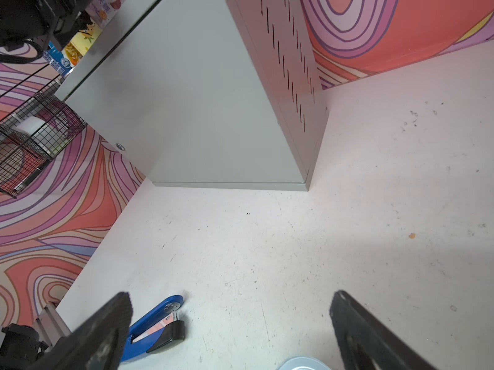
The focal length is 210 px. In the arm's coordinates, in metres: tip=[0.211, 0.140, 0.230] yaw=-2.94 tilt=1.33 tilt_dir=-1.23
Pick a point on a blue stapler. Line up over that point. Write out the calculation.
Blue stapler: pixel (171, 334)
Going straight down, the gripper lands: below the image
Offset right in the image ≈ -0.215 m
Offset up in the image ≈ 0.056 m
Image right, in the arm's axes = (cos(yaw), sin(yaw)) = (cos(-2.94), sin(-2.94)) = (-0.980, -0.200)
Image up, in the arm's axes = (-sin(yaw), cos(yaw)) = (0.200, -0.980)
Move = offset right × image right + offset up × image up = -0.215 × (-0.980, -0.200) + 0.056 × (0.200, -0.980) = (0.222, -0.012) m
Goal = tip + move = (0.211, 0.140) + (0.222, -0.012) = (0.433, 0.128) m
Distance to move = √(0.222² + (-0.012)²) = 0.222 m
Lined up to begin with (within 0.02 m)? 0.222 ≥ 0.02, so no
